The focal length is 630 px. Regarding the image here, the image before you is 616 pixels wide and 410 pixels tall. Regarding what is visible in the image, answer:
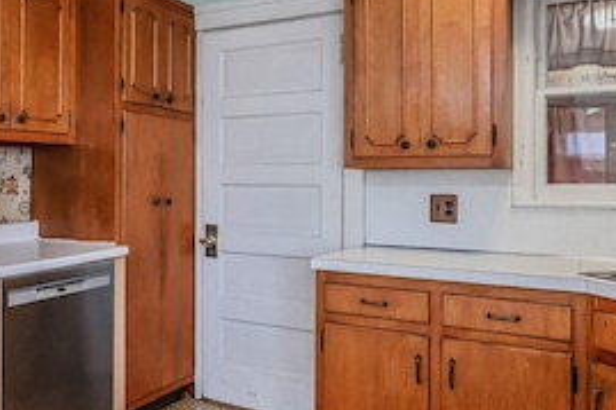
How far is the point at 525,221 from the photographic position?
283 centimetres

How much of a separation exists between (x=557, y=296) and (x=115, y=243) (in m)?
1.95

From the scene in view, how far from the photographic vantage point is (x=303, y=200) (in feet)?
11.2

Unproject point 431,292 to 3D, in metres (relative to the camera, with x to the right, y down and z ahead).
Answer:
(0.44, 0.32, 2.41)

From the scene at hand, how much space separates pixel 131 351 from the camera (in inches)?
126

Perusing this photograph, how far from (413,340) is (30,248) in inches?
72.6

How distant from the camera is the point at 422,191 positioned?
3001mm

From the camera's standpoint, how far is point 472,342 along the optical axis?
2358 millimetres

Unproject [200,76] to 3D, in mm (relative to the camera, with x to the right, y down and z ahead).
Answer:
(-646, -754, 3642)

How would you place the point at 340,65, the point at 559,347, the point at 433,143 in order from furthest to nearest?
the point at 340,65 > the point at 433,143 > the point at 559,347

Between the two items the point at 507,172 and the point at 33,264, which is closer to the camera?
the point at 33,264

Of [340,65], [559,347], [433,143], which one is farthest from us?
[340,65]

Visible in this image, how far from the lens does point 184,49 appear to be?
3.55 m

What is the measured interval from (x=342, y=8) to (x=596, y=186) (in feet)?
4.73

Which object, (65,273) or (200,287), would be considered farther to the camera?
(200,287)

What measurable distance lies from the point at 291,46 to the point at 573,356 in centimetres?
204

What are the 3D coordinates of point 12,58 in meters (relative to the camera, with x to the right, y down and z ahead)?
(-1.34, -0.66, 2.71)

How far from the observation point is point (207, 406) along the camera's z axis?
11.8 feet

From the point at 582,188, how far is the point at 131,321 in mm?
2188

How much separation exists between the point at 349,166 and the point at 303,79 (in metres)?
0.72

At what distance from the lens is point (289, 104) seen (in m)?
3.43

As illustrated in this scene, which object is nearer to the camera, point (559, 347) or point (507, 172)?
point (559, 347)

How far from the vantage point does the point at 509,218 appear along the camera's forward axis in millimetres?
2852
